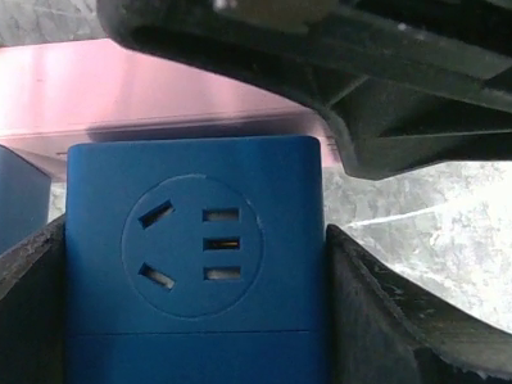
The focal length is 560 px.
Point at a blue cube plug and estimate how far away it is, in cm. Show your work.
Position in the image: (196, 287)
Endpoints: (67, 274), (323, 271)
Apparent size = sqrt((323 - 67)**2 + (274 - 271)**2) = 256 px
True size ~ 5.6 cm
Distance = focal length * true size / apparent size = 560 * 5.6 / 256 = 12.2 cm
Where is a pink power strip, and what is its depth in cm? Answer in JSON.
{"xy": [39, 99], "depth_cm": 14.1}
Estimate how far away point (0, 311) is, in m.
0.089
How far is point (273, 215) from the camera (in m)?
0.120
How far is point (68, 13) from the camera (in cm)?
22.6
